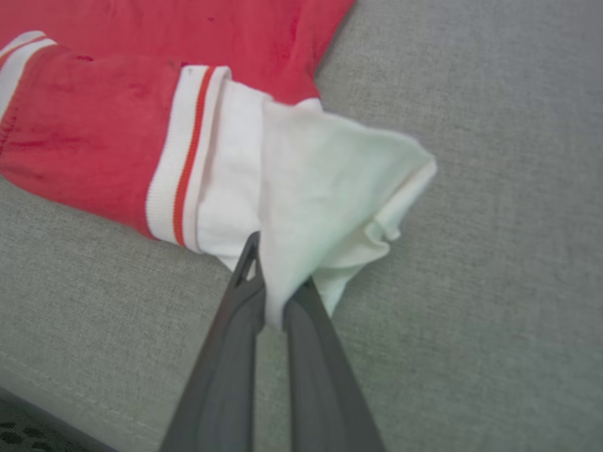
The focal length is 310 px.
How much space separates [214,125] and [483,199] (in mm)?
125

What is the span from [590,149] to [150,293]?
8.85 inches

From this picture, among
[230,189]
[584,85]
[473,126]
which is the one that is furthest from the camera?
[584,85]

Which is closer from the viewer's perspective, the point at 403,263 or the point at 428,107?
the point at 403,263

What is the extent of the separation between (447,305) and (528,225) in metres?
0.053

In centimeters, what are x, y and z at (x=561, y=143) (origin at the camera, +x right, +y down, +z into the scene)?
(13.0, -4.1, 16.2)

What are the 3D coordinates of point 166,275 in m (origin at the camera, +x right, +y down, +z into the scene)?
(-0.062, 0.023, 0.134)

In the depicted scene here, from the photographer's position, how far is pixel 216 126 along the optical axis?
127mm

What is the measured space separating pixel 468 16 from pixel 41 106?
24.7 cm

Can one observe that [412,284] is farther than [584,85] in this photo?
No

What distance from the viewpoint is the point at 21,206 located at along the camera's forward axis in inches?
5.52

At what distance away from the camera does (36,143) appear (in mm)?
134

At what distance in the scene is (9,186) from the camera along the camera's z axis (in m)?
0.143

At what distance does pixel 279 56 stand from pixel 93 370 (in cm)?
18.2

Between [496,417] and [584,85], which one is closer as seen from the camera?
[496,417]

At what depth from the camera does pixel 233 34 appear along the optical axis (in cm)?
17.0

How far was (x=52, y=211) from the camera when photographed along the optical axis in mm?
141

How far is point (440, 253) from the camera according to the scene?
14.1 centimetres

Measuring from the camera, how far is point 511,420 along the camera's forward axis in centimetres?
12.5

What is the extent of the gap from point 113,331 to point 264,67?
0.152 meters

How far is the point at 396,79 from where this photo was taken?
0.168 meters

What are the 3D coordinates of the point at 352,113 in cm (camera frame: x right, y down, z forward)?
(2.5, -5.7, 15.7)

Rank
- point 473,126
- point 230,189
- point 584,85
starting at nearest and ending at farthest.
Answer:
point 230,189
point 473,126
point 584,85
